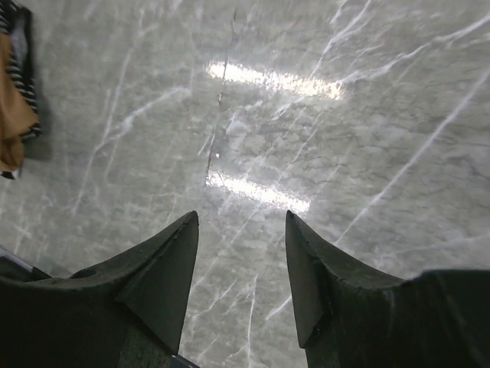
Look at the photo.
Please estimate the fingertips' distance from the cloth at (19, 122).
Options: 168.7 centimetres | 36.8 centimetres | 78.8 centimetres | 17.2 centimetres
36.8 centimetres
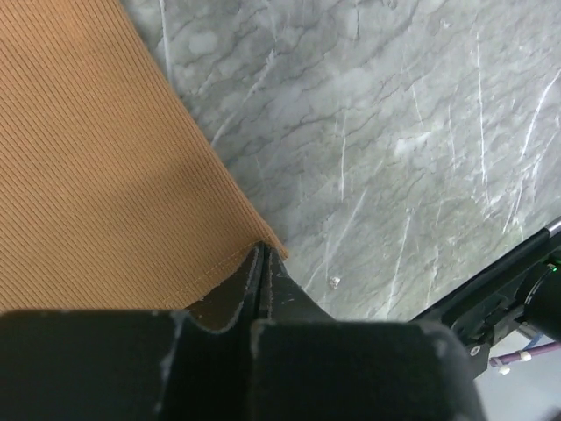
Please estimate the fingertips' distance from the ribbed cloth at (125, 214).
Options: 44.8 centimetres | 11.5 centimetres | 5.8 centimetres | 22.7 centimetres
5.8 centimetres
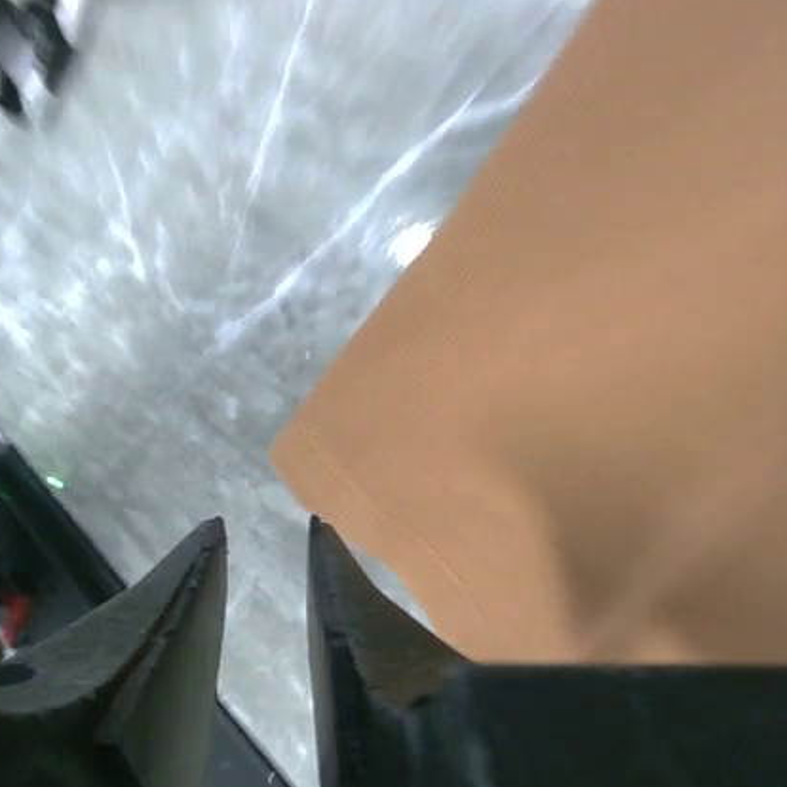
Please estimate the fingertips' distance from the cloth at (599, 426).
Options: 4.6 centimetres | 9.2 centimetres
9.2 centimetres
